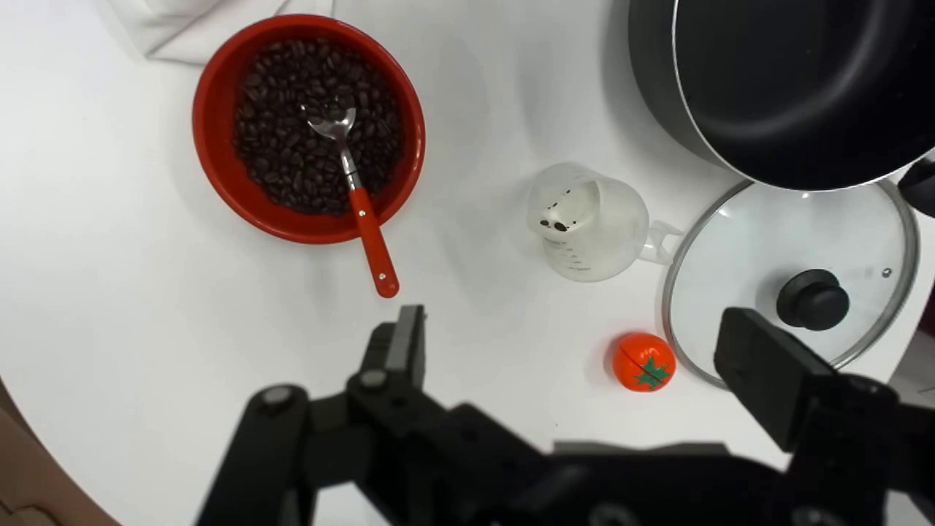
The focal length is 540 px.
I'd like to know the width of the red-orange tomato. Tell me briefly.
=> 2 in, roughly.
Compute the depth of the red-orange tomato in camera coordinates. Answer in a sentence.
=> Its depth is about 20 in.
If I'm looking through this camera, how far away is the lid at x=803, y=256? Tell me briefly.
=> Roughly 21 in.
